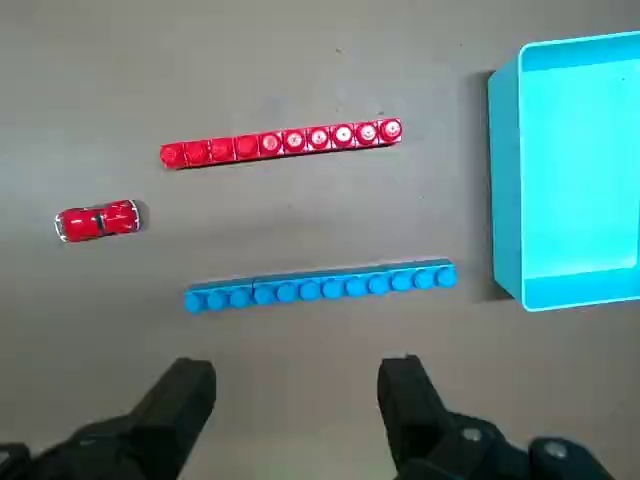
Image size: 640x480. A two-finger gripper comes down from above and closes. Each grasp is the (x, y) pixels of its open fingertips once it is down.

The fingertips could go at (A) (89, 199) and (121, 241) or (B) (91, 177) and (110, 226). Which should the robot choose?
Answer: A

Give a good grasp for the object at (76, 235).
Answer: [[93, 200], [104, 243]]

